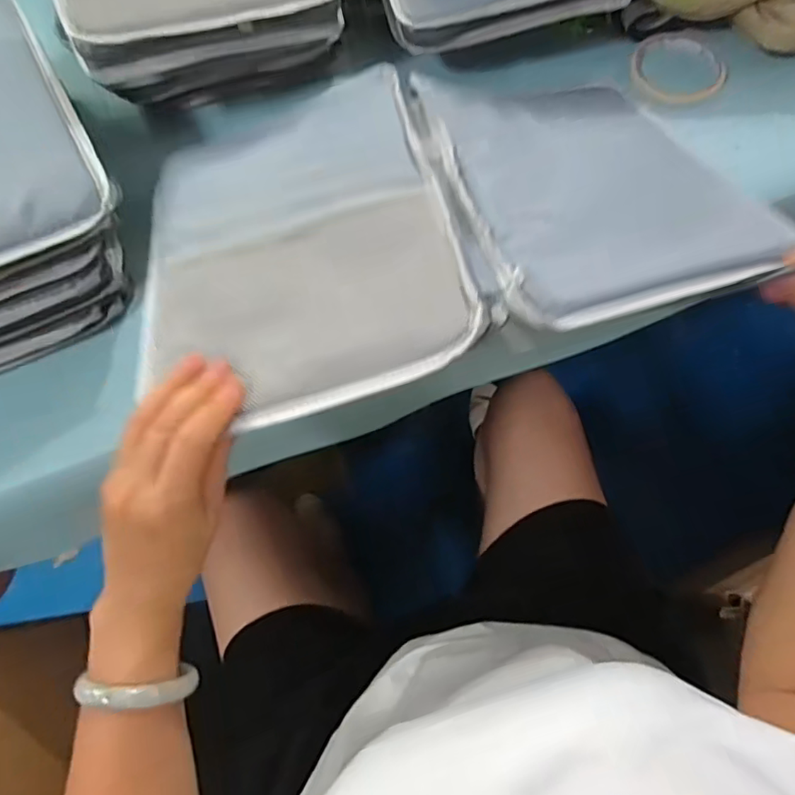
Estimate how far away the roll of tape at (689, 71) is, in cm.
55.6
